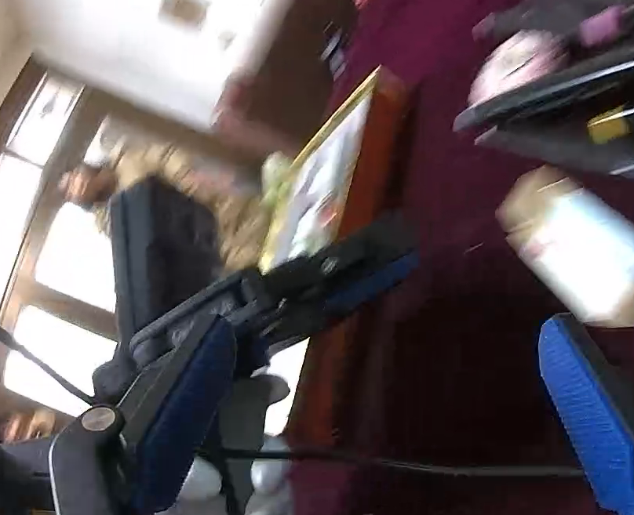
1. Give an estimate of the distance between pixel (25,320) and pixel (61,10). (in metres) A rough figure will do. Format: JSON
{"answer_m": 2.1}
2. please estimate depth for pixel (240,88)
(in metres) A rough figure will do. Format: JSON
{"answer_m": 1.5}
3. Is the camera more than 2 m away from pixel (211,41)? Format: JSON
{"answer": true}
